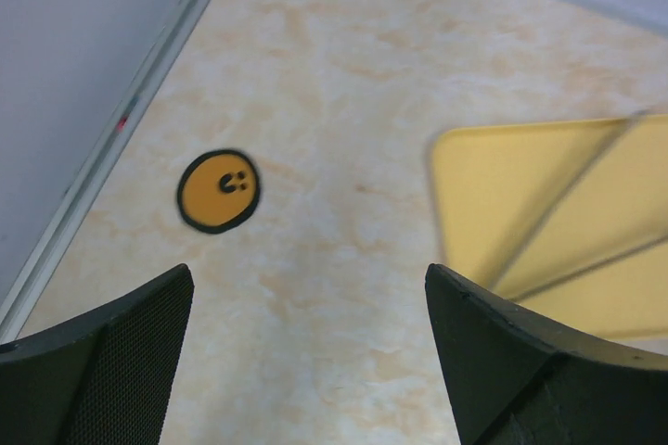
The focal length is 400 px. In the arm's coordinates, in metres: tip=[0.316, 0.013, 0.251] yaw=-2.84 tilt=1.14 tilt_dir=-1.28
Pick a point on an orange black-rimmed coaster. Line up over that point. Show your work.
Orange black-rimmed coaster: pixel (219, 190)
Going straight down, the gripper lands at: (300, 309)
Gap right in the image ~ -0.081 m
Gap up in the image ~ 0.115 m
Image right, in the arm's axes = (cos(yaw), sin(yaw)) = (cos(-2.84), sin(-2.84)) = (-0.955, -0.297)
Image up, in the arm's axes = (-sin(yaw), cos(yaw)) = (0.297, -0.955)
Move = gap right * image right + gap up * image up = -0.081 * (-0.955, -0.297) + 0.115 * (0.297, -0.955) = (0.112, -0.086) m
Goal = tip + move = (0.316, 0.013) + (0.112, -0.086) = (0.428, -0.073) m
Distance to move = sqrt(0.112**2 + (-0.086)**2) = 0.141 m
Lined up before the move (within 0.02 m)? 0.141 >= 0.02, so no
